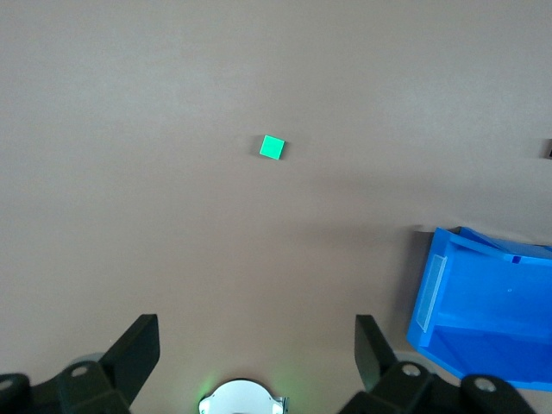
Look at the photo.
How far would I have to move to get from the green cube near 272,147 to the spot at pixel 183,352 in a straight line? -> 48.2 cm
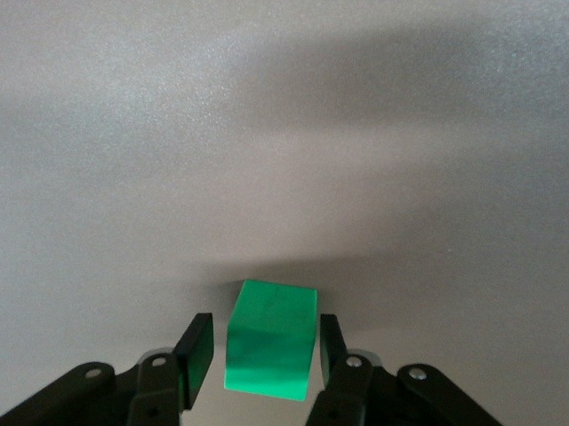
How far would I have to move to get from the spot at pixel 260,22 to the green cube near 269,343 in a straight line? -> 12.1 cm
